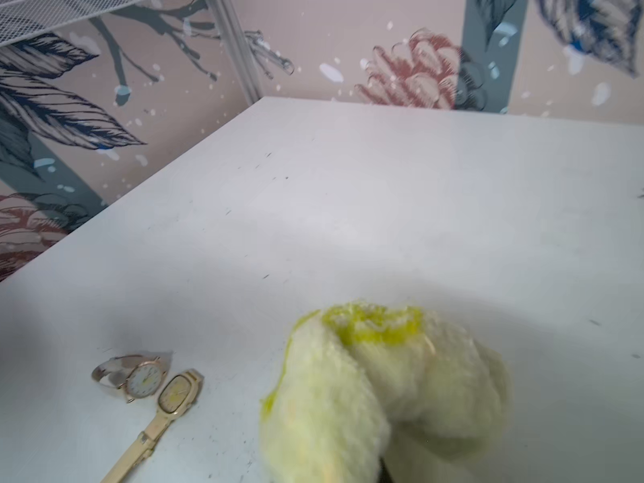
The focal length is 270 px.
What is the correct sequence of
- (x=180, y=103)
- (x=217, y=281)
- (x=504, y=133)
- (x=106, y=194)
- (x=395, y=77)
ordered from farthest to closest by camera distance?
(x=180, y=103) > (x=106, y=194) > (x=395, y=77) > (x=504, y=133) > (x=217, y=281)

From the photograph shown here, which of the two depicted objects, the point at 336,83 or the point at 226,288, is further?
the point at 336,83

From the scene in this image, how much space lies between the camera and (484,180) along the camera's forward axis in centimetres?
35.0

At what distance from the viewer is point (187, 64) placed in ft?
2.143

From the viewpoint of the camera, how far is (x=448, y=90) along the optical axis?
1.621 ft

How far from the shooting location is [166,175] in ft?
1.926

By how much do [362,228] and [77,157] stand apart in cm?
59.5

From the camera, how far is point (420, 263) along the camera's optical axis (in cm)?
29.5

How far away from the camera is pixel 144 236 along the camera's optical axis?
1.523 feet

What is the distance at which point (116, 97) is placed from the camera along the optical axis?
0.574 meters

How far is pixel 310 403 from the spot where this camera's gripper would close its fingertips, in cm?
4.2

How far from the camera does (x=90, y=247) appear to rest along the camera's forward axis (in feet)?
1.585

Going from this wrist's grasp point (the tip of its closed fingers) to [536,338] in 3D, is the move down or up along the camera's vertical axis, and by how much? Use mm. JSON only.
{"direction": "down", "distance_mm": 26}

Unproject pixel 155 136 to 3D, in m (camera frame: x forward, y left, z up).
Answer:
(0.649, 0.388, 0.231)

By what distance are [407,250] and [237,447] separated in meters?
0.241

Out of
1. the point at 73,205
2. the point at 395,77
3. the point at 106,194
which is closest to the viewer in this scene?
the point at 395,77

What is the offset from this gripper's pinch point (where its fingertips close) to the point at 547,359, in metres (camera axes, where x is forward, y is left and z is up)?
(0.114, -0.175, -0.038)

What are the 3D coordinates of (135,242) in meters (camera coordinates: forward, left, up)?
(0.460, 0.307, -0.002)

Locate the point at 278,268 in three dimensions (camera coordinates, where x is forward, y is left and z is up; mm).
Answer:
(343, 53, -32)

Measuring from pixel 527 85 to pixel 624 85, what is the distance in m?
0.115

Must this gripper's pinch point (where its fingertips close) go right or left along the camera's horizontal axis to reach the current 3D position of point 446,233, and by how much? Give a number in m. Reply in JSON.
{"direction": "right", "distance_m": 0.143}

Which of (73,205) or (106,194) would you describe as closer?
(73,205)

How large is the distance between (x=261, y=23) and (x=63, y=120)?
455 mm

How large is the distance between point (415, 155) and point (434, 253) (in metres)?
0.187

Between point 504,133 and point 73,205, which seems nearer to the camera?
point 504,133

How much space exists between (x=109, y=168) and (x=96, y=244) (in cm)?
20.1

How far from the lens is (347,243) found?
340 millimetres
